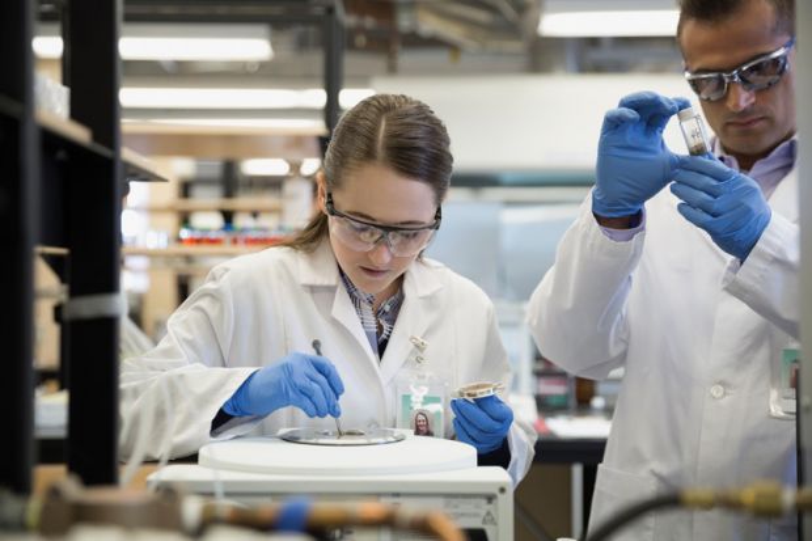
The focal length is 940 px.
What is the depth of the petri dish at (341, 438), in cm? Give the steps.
Edge pixels: (278, 437), (406, 437)
Physical size: about 19.1 cm
Size in the image = 406 - 278 = 128 px
Depth = focal length * physical size / size in the image = 940 * 19.1 / 128 = 140.3 cm
